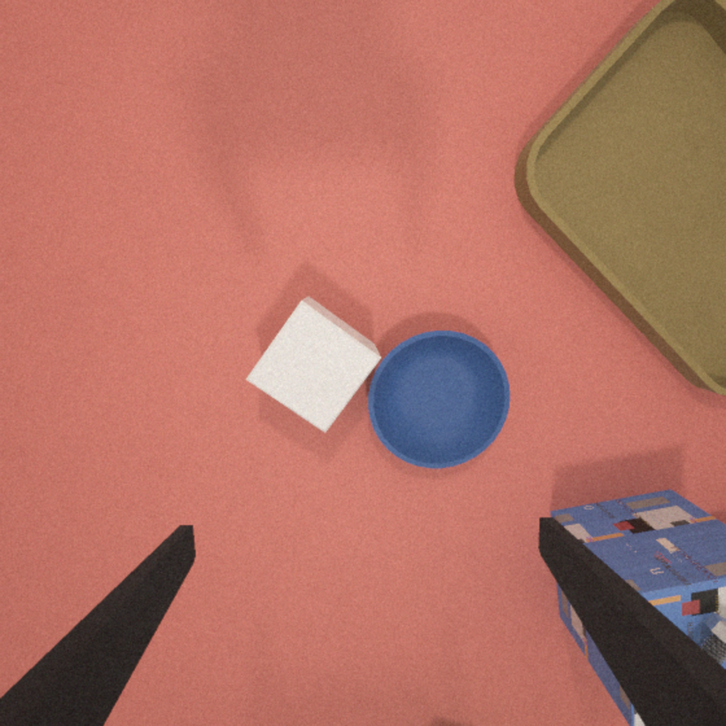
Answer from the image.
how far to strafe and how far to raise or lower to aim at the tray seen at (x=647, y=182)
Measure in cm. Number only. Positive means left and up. -15.5, +11.5
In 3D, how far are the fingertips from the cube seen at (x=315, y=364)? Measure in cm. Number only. 11.4
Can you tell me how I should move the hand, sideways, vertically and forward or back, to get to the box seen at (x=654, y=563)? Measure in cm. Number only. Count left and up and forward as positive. -14.7, -7.9, +10.8
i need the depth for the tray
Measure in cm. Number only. 23.8
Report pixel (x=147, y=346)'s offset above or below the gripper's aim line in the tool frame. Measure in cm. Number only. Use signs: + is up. +2.6
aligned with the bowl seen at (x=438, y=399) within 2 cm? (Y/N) N.
